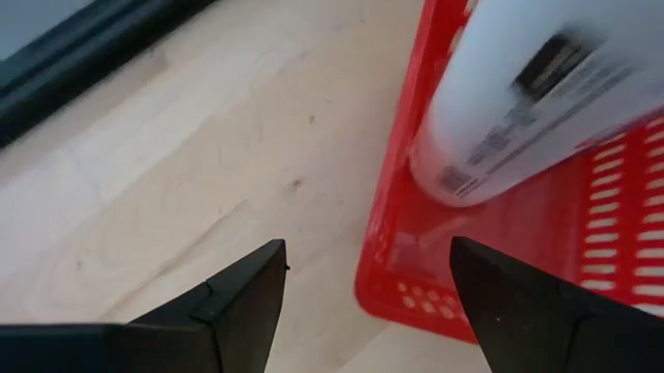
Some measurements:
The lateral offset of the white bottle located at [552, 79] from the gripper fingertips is 4 centimeters to the right.
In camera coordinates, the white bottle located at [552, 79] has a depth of 7 centimeters.
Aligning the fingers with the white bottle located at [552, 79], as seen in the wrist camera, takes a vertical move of 5 centimeters up.
